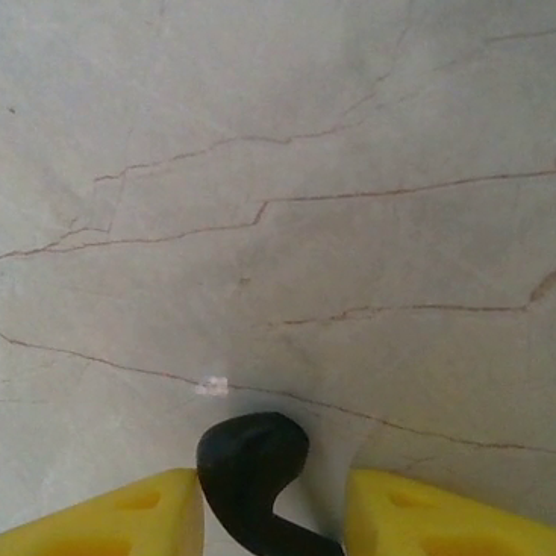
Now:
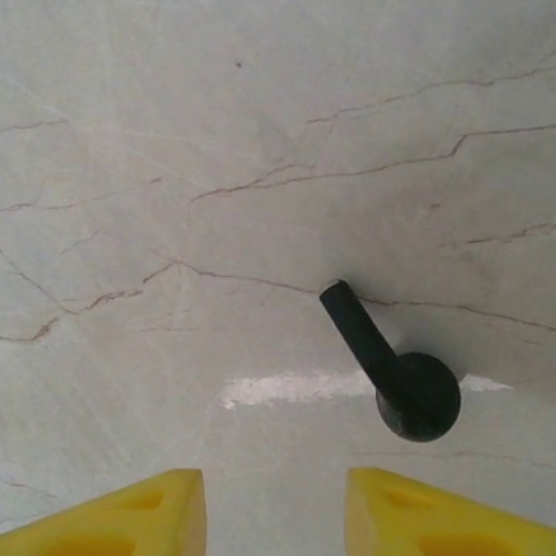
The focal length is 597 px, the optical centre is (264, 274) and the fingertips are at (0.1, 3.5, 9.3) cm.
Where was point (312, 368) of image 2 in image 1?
[141, 450]
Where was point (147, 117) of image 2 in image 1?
out of view
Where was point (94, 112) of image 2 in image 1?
out of view
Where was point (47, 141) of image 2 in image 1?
out of view
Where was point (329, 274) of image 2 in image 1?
[143, 351]
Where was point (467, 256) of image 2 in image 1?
[286, 339]
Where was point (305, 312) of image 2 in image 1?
[124, 390]
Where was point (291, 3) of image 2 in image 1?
[56, 39]
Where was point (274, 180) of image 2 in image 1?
[70, 244]
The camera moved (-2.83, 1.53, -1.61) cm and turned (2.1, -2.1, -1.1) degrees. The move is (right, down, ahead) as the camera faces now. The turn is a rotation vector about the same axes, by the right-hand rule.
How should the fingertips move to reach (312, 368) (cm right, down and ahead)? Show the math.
In image 1: (141, 450)
Lens distortion: small
Without the rotation = (141, 450) rotated by (-2.1, 2.1, 1.1) degrees = (159, 471)
Parallax in x = 159 − 312 = -153 px
Pixels from centre = 159 − 264 = -105 px
Depth = (focal length × move right − pixels from centre × move ahead) ÷ parallax = (597 × (-2.83) − (-105) × (-1.61)) ÷ (-153) = (-1689.51 − 169.05) ÷ (-153) = -1858.56 ÷ (-153) = 12.1 cm
Right of the camera = (x − centre x) × depth ÷ focal length = (312 − 264) × 12.1 ÷ 597 = 1.0 cm
Down from the camera = (y − centre y) × depth ÷ focal length = (368 − 274) × 12.1 ÷ 597 = 1.9 cm
From the fingertips = (right, down, depth) − fingertips = (1.0, 1.9, 12.1) − (0.1, 3.5, 9.3) = (0.9, -1.6, 2.8) cm
Would the fingertips close on that exact spot? no
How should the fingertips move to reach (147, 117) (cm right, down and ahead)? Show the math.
In image 1: out of view, so can't triangulate
Depth by eye ≈ 11.4 cm
Right of the camera = (x − centre x) × depth ÷ focal length = (147 − 264) × 11.4 ÷ 597 = -2.2 cm
Down from the camera = (y − centre y) × depth ÷ focal length = (117 − 274) × 11.4 ÷ 597 = -3.0 cm
From the fingertips = (right, down, depth) − fingertips = (-2.2, -3.0, 11.4) − (0.1, 3.5, 9.3) = (-2.3, -6.5, 2.1) cm
Would the fingertips close on that exact spot? no
